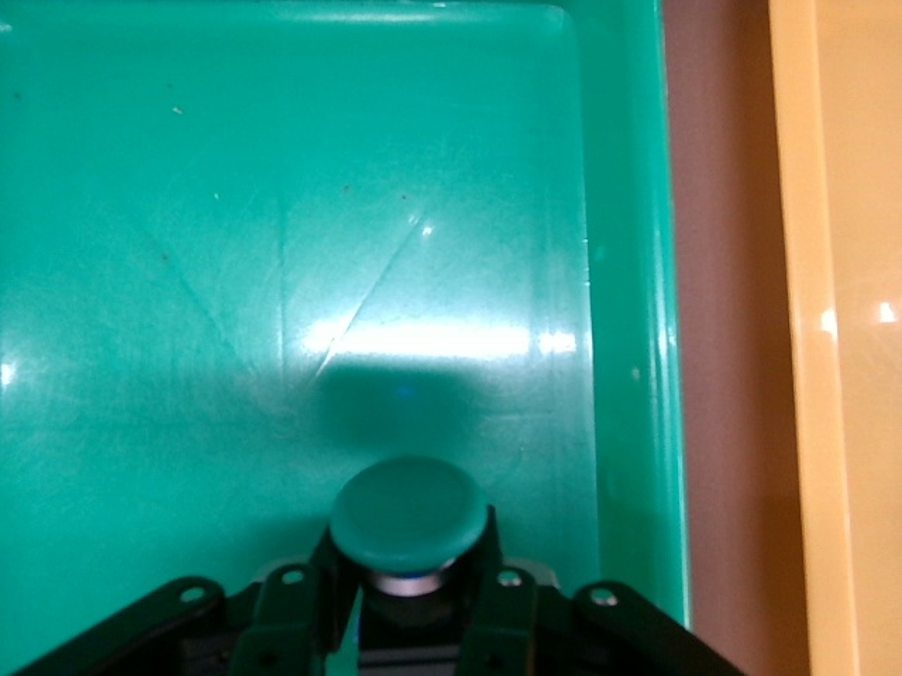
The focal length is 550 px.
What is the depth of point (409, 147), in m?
0.192
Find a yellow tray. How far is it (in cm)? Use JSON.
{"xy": [837, 48], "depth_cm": 20.1}
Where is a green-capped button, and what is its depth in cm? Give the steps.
Position in the image: (409, 514)
Endpoints: (336, 501), (482, 530)
Apparent span = sqrt((482 - 336)^2 + (530 - 501)^2) = 149 px
Real span ≈ 3.7 cm
Distance from the camera = focal length * real span / apparent span = 550 * 3.7 / 149 = 13.7 cm
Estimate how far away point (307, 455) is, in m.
0.184
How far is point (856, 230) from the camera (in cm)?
19.7
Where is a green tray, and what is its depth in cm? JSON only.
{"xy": [307, 233], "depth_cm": 18.8}
